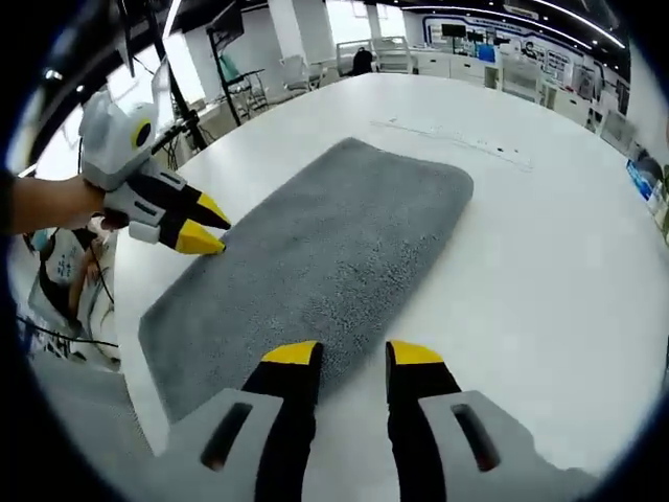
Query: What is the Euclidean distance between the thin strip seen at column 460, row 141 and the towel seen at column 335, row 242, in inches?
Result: 10.6 inches
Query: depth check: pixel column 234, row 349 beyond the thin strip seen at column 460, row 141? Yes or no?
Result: No
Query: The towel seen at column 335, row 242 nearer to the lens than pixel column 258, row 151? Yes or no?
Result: Yes
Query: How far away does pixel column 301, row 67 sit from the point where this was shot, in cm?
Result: 239.0 centimeters
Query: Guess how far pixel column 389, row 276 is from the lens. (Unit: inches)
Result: 6.0 inches
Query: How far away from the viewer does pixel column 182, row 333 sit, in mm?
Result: 147 millimeters
